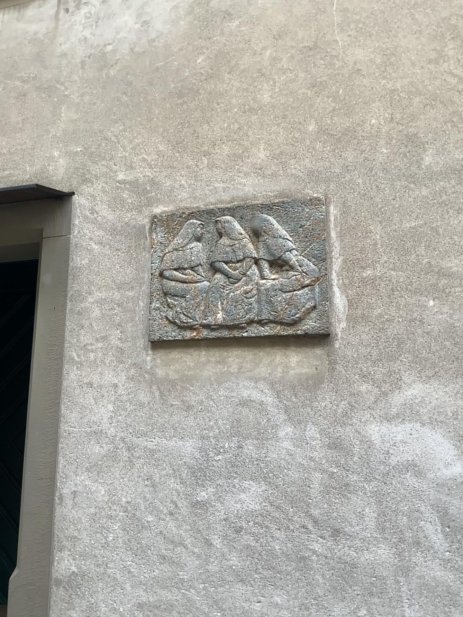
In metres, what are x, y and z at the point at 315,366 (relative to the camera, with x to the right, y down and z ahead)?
(0.34, 0.26, 2.04)

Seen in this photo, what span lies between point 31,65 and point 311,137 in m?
1.60

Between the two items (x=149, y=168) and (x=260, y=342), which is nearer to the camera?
(x=260, y=342)

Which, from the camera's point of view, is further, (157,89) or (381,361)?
(157,89)

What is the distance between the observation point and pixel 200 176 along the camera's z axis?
2.34 metres

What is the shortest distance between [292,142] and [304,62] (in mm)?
389

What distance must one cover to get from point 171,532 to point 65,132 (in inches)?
76.8

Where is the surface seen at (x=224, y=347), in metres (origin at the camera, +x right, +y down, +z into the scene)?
(-0.03, 0.19, 2.14)

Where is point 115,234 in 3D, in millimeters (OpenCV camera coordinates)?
(-532, -316, 2383)

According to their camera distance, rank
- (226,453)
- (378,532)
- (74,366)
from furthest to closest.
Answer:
(74,366)
(226,453)
(378,532)

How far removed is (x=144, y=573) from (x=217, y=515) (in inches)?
14.7

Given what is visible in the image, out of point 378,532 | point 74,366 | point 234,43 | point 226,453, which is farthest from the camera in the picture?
point 234,43

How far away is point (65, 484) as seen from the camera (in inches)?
86.4

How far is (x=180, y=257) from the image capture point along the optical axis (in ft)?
7.38

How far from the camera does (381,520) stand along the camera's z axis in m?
1.86

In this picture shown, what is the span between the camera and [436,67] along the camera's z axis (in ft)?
7.07

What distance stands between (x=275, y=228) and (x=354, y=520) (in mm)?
1176

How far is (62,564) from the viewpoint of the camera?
2.13 m

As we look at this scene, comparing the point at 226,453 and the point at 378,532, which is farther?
the point at 226,453

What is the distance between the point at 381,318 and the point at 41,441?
5.10ft

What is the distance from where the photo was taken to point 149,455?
2131mm

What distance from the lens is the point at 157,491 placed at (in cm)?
209

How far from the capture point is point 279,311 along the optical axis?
2.09 metres
